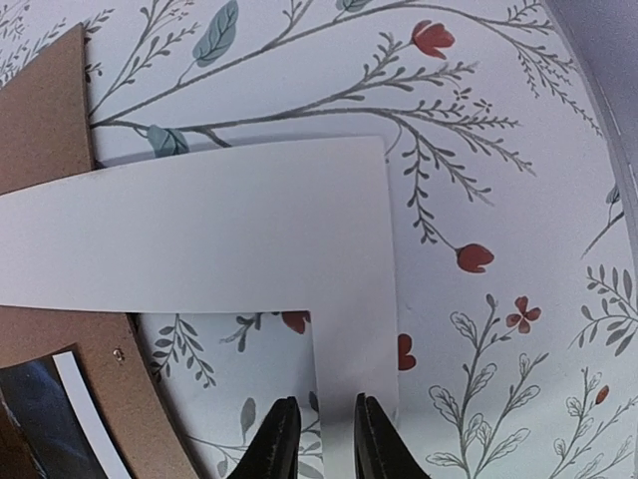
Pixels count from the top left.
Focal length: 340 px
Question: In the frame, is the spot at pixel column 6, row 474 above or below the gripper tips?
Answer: below

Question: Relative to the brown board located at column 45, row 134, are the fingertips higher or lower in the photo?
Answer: lower

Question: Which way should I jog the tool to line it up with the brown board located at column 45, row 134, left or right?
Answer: left

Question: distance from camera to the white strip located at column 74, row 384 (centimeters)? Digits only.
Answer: 10.2

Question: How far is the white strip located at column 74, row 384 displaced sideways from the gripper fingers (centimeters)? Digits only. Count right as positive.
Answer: -10.0

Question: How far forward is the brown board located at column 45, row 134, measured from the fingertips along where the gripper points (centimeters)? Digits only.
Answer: 5.4

